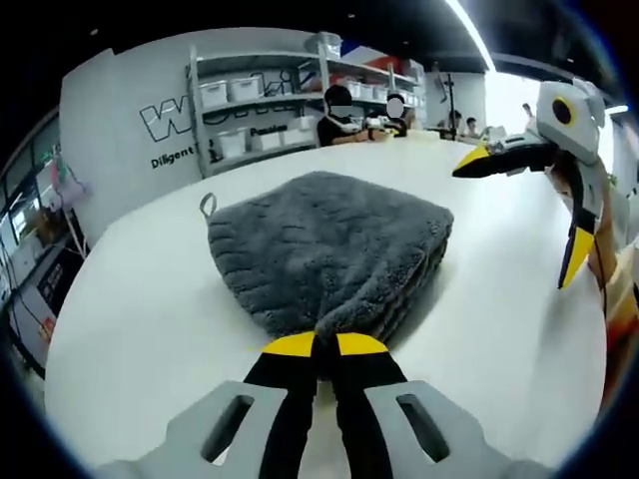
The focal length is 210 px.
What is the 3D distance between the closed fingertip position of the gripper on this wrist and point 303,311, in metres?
0.016

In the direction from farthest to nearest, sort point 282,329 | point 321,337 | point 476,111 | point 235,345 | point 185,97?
point 476,111, point 185,97, point 235,345, point 282,329, point 321,337

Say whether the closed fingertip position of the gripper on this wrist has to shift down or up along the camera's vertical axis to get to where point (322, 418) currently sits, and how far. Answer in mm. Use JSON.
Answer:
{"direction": "down", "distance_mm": 59}

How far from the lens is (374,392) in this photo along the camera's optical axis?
60mm

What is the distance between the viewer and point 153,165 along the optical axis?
1.666 m

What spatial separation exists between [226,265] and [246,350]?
0.071 meters

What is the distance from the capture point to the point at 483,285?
167mm

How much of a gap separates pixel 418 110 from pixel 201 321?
5201mm

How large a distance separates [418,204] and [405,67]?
17.799 feet

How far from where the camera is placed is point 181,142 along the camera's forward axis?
1.812 meters

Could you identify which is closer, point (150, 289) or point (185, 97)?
point (150, 289)

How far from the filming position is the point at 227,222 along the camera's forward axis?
184 millimetres

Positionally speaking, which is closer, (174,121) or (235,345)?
(235,345)

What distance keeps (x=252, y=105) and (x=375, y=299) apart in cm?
284.2

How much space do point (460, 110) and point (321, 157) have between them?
237.44 inches

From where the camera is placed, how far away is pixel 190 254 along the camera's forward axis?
10.90 inches

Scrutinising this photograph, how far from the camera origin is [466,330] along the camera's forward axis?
132 millimetres

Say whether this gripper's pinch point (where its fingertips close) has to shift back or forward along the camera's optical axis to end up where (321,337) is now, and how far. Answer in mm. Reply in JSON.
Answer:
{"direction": "back", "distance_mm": 20}

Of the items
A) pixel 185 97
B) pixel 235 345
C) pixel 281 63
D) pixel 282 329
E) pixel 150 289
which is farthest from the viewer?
pixel 281 63

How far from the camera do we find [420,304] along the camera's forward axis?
166 mm

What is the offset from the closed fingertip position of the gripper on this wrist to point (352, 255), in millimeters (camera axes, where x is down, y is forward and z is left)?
(-38, 29, -24)

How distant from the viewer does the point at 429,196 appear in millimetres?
375

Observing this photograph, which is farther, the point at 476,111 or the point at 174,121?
the point at 476,111

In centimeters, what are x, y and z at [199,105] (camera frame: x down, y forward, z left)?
(-116.0, 132.5, 106.9)

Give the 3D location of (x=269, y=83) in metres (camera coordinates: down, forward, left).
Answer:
(-2.081, 2.197, 0.718)

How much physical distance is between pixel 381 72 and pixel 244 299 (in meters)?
3.853

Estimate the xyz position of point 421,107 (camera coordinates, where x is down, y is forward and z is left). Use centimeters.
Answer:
(-300.8, 375.1, -224.8)
